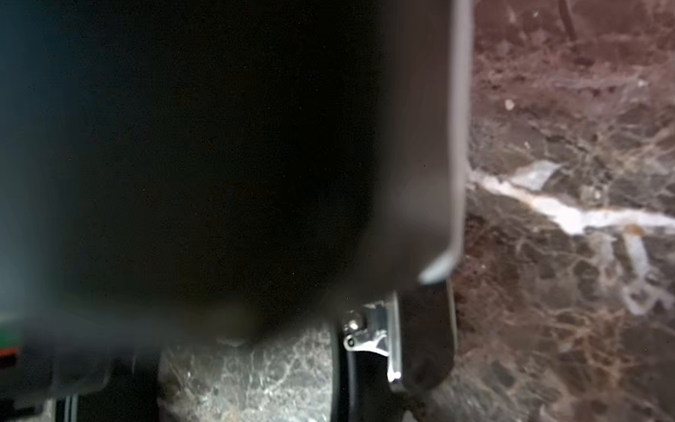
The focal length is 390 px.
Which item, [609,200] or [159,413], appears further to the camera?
[159,413]

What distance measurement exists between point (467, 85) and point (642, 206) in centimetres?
6.3

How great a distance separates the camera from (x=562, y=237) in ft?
0.352

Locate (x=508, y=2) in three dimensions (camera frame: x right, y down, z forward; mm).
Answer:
(58, -65, 131)

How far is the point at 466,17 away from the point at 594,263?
84 millimetres

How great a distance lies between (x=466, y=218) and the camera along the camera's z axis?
0.123 m

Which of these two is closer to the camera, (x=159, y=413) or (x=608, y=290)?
(x=608, y=290)

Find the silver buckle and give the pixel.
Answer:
(376, 333)

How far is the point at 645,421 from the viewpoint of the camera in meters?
0.089

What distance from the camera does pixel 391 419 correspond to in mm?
119

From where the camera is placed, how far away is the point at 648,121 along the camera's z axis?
0.102 metres

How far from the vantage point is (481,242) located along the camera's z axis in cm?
11.9

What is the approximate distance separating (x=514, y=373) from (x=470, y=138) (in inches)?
2.76

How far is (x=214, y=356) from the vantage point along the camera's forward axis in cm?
16.1

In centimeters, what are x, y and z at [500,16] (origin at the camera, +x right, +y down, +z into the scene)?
(5.6, -6.1, 13.1)

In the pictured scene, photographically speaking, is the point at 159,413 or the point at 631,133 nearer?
the point at 631,133

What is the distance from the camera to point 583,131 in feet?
0.362

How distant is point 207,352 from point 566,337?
135 millimetres
